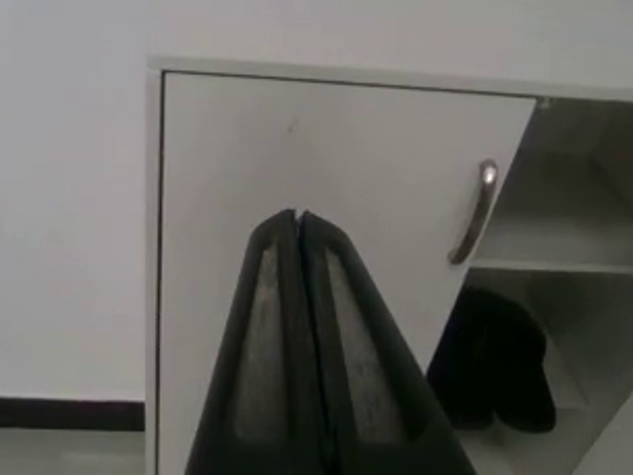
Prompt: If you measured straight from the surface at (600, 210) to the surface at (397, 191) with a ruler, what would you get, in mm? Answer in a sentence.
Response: The surface at (600, 210) and the surface at (397, 191) are 380mm apart.

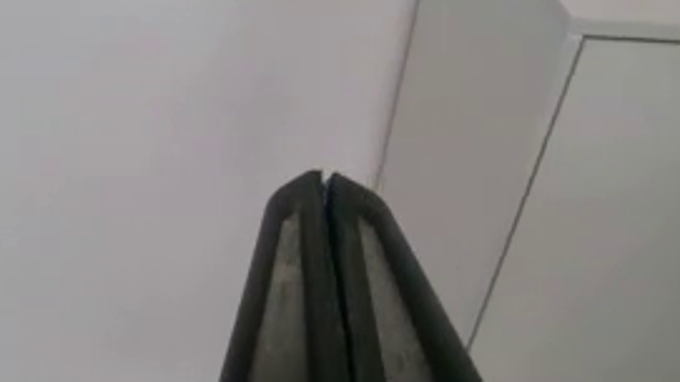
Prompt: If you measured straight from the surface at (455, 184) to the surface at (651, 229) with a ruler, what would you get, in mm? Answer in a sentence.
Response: The surface at (455, 184) and the surface at (651, 229) are 148mm apart.

